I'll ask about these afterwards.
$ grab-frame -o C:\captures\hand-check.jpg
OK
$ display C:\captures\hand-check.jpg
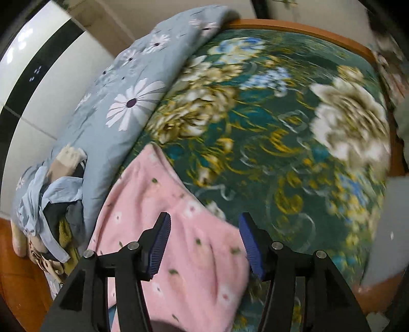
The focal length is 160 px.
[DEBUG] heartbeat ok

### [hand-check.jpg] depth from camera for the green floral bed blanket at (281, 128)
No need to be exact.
The green floral bed blanket at (281, 128) sits about 237 mm away.

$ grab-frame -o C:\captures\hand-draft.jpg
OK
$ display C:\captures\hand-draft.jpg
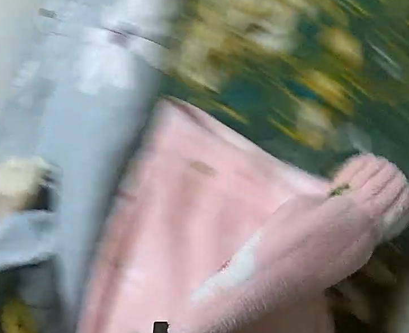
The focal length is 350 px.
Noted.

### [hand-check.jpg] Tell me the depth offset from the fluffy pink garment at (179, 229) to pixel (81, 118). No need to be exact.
394 mm behind.

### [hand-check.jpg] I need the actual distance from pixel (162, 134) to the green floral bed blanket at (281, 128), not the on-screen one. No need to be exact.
Estimated: 249 mm.

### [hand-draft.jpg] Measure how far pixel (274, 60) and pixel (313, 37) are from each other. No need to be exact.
Roughly 41 mm.

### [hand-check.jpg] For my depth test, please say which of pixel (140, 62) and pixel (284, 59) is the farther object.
Pixel (140, 62) is further away.

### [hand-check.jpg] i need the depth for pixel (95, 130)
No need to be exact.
That's 422 mm.

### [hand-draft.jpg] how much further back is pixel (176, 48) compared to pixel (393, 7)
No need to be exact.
It's 198 mm farther away.

